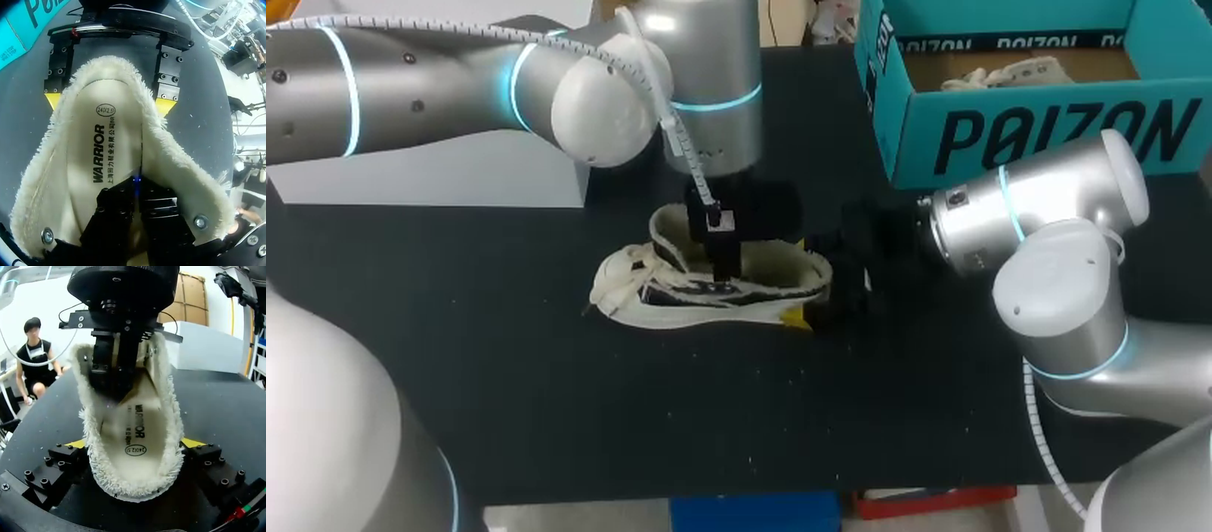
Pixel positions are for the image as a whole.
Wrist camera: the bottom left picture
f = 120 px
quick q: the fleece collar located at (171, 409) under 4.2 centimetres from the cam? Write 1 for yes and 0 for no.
0
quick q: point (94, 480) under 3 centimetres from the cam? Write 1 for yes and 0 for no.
0
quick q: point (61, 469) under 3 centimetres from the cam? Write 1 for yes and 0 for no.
0
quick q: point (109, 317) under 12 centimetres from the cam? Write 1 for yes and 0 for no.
1
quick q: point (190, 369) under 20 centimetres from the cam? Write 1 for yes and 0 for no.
0
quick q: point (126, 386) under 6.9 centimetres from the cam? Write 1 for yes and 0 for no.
0
